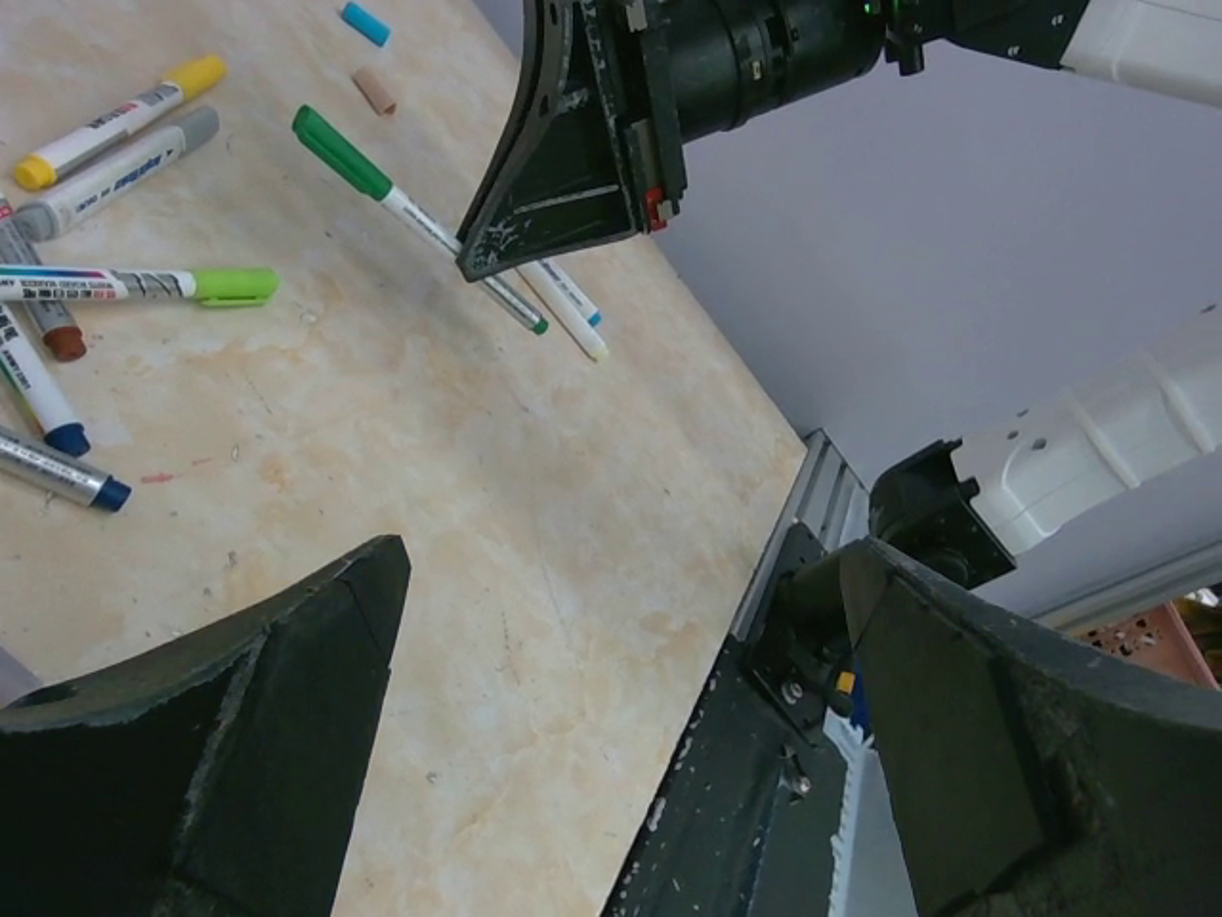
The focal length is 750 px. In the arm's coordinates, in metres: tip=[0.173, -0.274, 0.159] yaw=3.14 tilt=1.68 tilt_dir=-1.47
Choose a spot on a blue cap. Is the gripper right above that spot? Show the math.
Blue cap: pixel (65, 438)
Going straight down, the gripper lands at: (291, 795)
Error right in the picture ≈ -0.105 m
Error up in the picture ≈ 0.068 m
Picture right, in the arm's axes = (cos(yaw), sin(yaw)) = (cos(3.14), sin(3.14)) = (-1.000, 0.002)
Picture up, in the arm's axes = (-sin(yaw), cos(yaw)) = (-0.002, -1.000)
Move = error right · picture right + error up · picture up = -0.105 · (-1.000, 0.002) + 0.068 · (-0.002, -1.000) = (0.105, -0.068) m
Target = tip + move = (0.173, -0.274) + (0.105, -0.068) = (0.278, -0.342) m
Length of the move = √(0.105² + (-0.068)²) = 0.125 m
Lined up (within 0.02 m)? 0.125 ≥ 0.02, so no
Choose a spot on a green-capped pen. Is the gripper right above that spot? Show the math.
Green-capped pen: pixel (325, 142)
Going straight down, the gripper lands at: (291, 795)
Error right in the picture ≈ -0.096 m, after correcting for the viewing angle (in raw pixels, the point is right of the landing spot)
Error up in the picture ≈ 0.189 m
Picture right, in the arm's axes = (cos(yaw), sin(yaw)) = (cos(3.14), sin(3.14)) = (-1.000, 0.002)
Picture up, in the arm's axes = (-sin(yaw), cos(yaw)) = (-0.002, -1.000)
Move = error right · picture right + error up · picture up = -0.096 · (-1.000, 0.002) + 0.189 · (-0.002, -1.000) = (0.096, -0.189) m
Target = tip + move = (0.173, -0.274) + (0.096, -0.189) = (0.269, -0.463) m
Length of the move = √(0.096² + (-0.189)²) = 0.212 m
Lined up (within 0.02 m)? 0.212 ≥ 0.02, so no
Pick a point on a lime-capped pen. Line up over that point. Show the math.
Lime-capped pen: pixel (218, 287)
Going straight down, the gripper lands at: (291, 795)
Error right in the picture ≈ -0.099 m
Error up in the picture ≈ 0.159 m
Picture right, in the arm's axes = (cos(yaw), sin(yaw)) = (cos(3.14), sin(3.14)) = (-1.000, 0.002)
Picture up, in the arm's axes = (-sin(yaw), cos(yaw)) = (-0.002, -1.000)
Move = error right · picture right + error up · picture up = -0.099 · (-1.000, 0.002) + 0.159 · (-0.002, -1.000) = (0.099, -0.159) m
Target = tip + move = (0.173, -0.274) + (0.099, -0.159) = (0.272, -0.433) m
Length of the move = √(0.099² + (-0.159)²) = 0.187 m
Lined up before moving (within 0.02 m)? 0.187 ≥ 0.02, so no
